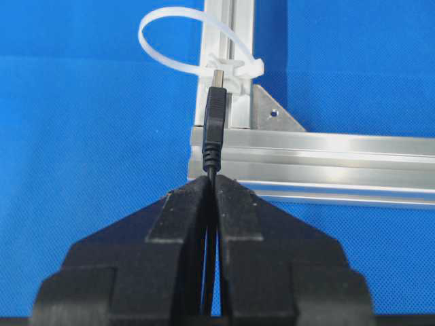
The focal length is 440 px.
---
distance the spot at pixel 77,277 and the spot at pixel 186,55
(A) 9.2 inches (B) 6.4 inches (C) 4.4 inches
A
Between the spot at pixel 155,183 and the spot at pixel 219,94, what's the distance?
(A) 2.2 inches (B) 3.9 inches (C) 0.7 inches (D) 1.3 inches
B
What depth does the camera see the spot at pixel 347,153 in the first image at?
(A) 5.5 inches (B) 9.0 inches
B
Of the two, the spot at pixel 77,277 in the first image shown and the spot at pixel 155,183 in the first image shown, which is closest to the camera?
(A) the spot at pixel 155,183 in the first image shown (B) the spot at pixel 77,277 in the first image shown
B
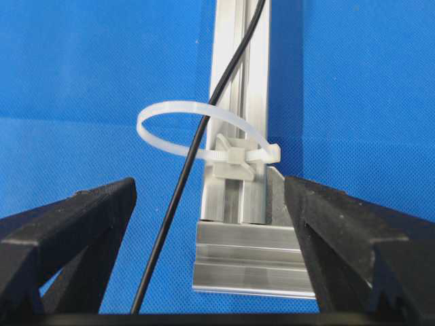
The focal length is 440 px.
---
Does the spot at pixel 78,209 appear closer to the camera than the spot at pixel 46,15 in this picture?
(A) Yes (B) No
A
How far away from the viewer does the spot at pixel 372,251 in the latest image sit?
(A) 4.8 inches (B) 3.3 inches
B
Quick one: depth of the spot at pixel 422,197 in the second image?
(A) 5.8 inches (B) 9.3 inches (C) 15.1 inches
B
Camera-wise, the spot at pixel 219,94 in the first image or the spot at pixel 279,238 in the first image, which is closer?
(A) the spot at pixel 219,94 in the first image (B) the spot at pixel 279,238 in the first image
B
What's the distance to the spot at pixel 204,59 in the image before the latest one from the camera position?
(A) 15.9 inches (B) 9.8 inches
B
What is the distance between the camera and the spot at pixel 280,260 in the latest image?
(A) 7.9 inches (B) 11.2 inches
A
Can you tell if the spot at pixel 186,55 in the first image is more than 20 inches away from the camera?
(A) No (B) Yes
A
